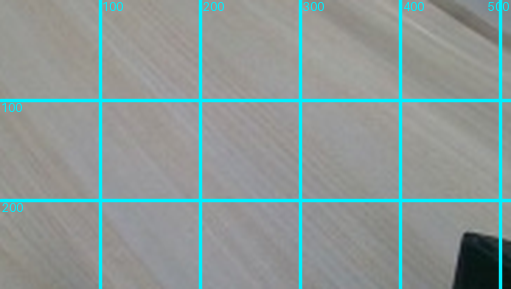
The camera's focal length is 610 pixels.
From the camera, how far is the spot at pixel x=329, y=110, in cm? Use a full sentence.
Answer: The camera's distance to the spot at pixel x=329, y=110 comes out to 17.8 cm.
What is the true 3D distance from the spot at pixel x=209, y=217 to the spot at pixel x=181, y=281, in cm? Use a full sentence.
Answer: The distance of the spot at pixel x=209, y=217 from the spot at pixel x=181, y=281 is about 1.9 cm.
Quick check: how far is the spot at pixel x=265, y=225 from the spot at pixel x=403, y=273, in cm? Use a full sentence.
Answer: The straight-line distance between the spot at pixel x=265, y=225 and the spot at pixel x=403, y=273 is 3.4 cm.
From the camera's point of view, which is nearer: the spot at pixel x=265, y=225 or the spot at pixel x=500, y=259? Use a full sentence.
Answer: Of the spot at pixel x=265, y=225 and the spot at pixel x=500, y=259, the shallower in depth is the spot at pixel x=500, y=259.
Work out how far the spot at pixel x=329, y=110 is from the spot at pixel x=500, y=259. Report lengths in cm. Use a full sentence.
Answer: In the real scene, the spot at pixel x=329, y=110 and the spot at pixel x=500, y=259 are separated by 9.4 cm, point to point.
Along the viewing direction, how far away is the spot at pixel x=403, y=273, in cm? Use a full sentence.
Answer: The spot at pixel x=403, y=273 appears at a camera distance of 14.8 cm.
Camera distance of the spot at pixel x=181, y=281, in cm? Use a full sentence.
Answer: In camera coordinates, the spot at pixel x=181, y=281 has a depth of 14.2 cm.
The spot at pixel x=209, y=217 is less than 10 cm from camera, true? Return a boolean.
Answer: false
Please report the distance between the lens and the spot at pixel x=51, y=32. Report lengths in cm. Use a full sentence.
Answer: The camera is separated from the spot at pixel x=51, y=32 by 19.1 cm.
